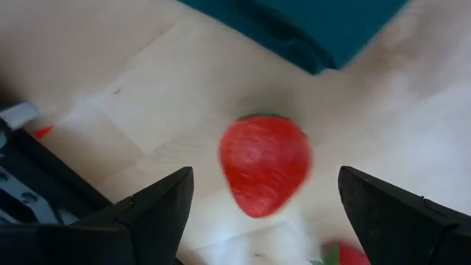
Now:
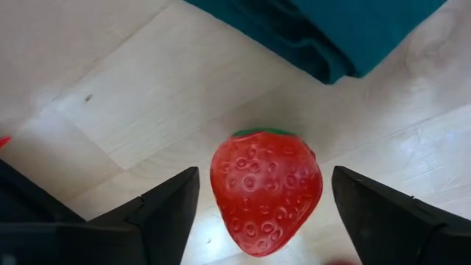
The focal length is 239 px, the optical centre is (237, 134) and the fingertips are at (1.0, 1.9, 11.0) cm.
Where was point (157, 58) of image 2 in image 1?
[174, 58]
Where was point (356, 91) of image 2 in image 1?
[341, 82]
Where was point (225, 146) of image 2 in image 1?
[231, 127]
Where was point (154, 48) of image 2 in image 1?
[173, 50]
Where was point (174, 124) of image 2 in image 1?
[187, 113]
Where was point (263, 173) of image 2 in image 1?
[261, 150]
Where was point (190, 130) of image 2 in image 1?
[200, 118]
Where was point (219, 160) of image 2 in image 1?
[226, 139]
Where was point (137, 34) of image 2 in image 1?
[159, 39]
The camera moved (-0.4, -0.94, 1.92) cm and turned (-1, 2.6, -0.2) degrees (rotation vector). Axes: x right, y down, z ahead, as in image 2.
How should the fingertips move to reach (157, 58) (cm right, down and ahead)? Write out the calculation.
In image 1: (174, 58)
Lens distortion: small
Without the rotation = (174, 58) rotated by (1, -2.6, 0.2) degrees = (162, 52)
Parallax in y = 52 - 58 = -6 px, too small to triangulate
Depth by eye ≈ 9.7 cm
Right of the camera = (x - centre x) * depth / focal length = (157 - 237) * 9.7 / 239 = -3.2 cm
Down from the camera = (y - centre y) * depth / focal length = (58 - 134) * 9.7 / 239 = -3.1 cm
From the fingertips = (right, down, depth) - fingertips = (-3.2, -3.1, 9.7) - (1.0, 1.9, 11.0) = (-4.2, -5.0, -1.3) cm
Between the fingers? no
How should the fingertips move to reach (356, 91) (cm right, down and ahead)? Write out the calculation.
In image 1: (341, 82)
Lens distortion: small
Without the rotation = (341, 82) rotated by (1, -2.6, 0.2) degrees = (329, 79)
Parallax in x = 329 - 356 = -27 px
Pixels from centre = 329 - 237 = 92 px
Depth = (focal length * move right - pixels from centre * move ahead) / parallax = (239 * (-0.4) - 92 * 1.92) / (-27) = (-95.6 - 176.64) / (-27) = -272.24 / (-27) = 10.1 cm
Right of the camera = (x - centre x) * depth / focal length = (356 - 237) * 10.1 / 239 = 5.0 cm
Down from the camera = (y - centre y) * depth / focal length = (91 - 134) * 10.1 / 239 = -1.8 cm
From the fingertips = (right, down, depth) - fingertips = (5.0, -1.8, 10.1) - (1.0, 1.9, 11.0) = (4.0, -3.7, -0.9) cm
Between the fingers? no
